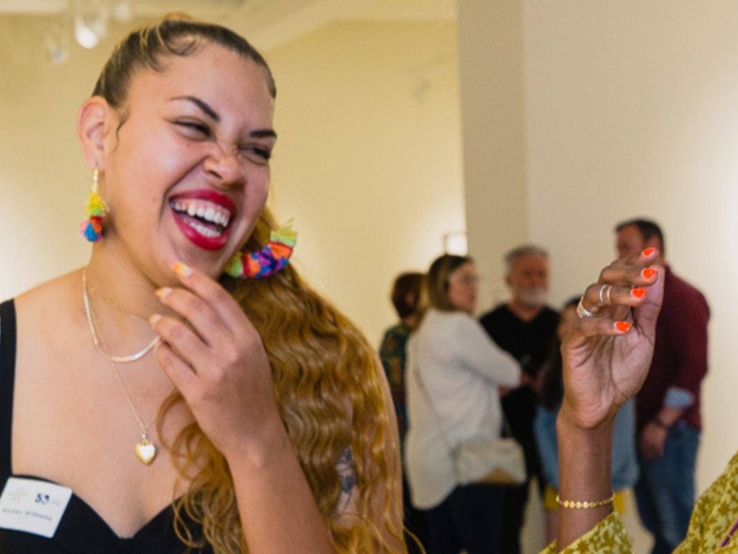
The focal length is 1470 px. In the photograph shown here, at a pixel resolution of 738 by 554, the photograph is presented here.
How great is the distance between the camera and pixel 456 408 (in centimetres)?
546

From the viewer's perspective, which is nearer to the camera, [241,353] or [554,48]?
[241,353]

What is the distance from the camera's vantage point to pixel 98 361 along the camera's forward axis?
5.75 feet

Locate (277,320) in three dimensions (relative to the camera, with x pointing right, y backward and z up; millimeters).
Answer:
(-116, -1834, -55)

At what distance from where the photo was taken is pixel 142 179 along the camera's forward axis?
64.6 inches

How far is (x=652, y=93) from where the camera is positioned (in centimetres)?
635

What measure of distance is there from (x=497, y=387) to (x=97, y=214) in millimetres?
4006

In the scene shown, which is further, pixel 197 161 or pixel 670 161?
pixel 670 161

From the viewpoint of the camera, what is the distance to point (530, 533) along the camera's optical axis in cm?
643

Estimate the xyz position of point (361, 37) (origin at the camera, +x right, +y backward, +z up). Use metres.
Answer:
(-0.06, -10.44, 1.69)

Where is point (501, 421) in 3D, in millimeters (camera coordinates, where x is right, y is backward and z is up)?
(502, -5673, -551)

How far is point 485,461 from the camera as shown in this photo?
18.0 feet

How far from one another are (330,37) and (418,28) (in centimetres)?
66

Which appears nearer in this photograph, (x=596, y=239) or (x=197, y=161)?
(x=197, y=161)

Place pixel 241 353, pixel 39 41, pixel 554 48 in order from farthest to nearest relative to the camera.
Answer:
pixel 39 41, pixel 554 48, pixel 241 353

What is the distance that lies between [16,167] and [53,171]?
24 centimetres

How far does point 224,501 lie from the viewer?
1.70m

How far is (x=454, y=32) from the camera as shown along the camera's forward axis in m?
10.5

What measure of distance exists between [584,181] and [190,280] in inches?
192

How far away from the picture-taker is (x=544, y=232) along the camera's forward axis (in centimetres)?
615

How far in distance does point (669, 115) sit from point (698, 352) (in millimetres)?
1149

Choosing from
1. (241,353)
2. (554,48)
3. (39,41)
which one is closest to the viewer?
(241,353)

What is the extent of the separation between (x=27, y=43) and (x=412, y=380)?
4.63m
